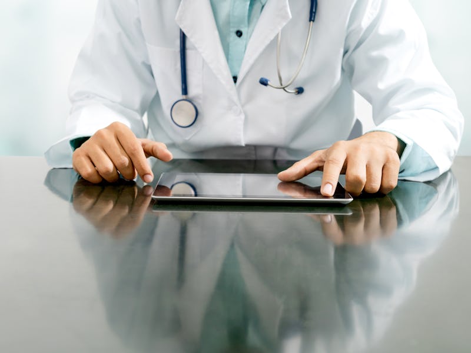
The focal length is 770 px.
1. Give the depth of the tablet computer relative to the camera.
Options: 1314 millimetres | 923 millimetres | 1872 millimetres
923 millimetres
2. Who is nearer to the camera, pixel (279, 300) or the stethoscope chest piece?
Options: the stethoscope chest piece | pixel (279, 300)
pixel (279, 300)
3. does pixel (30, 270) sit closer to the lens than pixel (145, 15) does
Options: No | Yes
Yes
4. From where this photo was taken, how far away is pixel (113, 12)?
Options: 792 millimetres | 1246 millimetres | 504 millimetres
1246 millimetres
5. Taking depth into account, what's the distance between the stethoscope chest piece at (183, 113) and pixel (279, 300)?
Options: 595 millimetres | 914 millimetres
595 millimetres
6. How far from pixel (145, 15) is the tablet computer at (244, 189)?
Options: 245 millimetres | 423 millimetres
423 millimetres
